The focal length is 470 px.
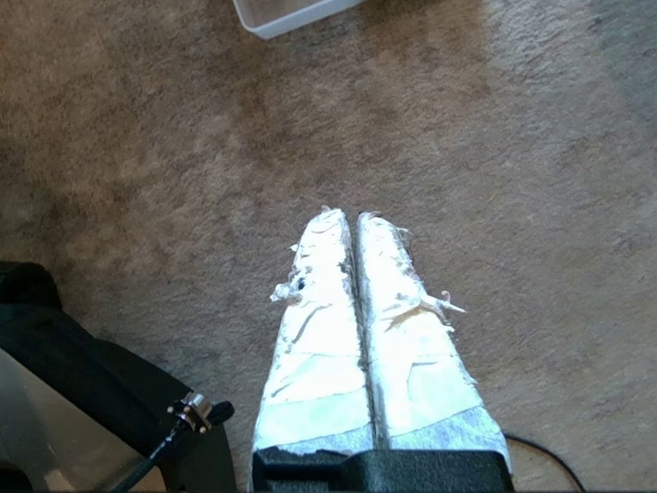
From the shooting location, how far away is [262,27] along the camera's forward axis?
460 mm

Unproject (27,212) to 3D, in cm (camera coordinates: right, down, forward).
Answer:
(-36.0, -4.0, 54.4)

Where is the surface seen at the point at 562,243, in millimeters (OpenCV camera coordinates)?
(280, -3, 575)

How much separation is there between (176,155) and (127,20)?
0.155m

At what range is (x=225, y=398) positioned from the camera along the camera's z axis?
590 millimetres

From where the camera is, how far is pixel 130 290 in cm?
56.2

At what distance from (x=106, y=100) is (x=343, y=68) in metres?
0.272

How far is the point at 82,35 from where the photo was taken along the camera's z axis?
0.516 meters

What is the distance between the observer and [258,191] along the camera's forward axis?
21.61 inches

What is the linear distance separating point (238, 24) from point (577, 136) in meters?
0.408

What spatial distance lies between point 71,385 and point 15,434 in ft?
0.180

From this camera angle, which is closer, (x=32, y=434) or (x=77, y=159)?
(x=32, y=434)

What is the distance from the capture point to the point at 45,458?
0.329 metres

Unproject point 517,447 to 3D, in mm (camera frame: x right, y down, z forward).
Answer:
(250, 267, 625)

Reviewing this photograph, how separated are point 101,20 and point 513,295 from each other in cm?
57.5

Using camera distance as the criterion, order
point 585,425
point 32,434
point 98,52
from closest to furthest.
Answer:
point 32,434, point 98,52, point 585,425

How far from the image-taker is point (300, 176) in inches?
21.56

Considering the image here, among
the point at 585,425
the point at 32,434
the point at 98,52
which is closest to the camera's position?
the point at 32,434

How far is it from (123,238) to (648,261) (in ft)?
2.094

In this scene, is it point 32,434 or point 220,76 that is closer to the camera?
point 32,434

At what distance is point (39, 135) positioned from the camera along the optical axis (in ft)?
1.740

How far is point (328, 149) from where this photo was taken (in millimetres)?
544

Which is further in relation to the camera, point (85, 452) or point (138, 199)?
point (138, 199)
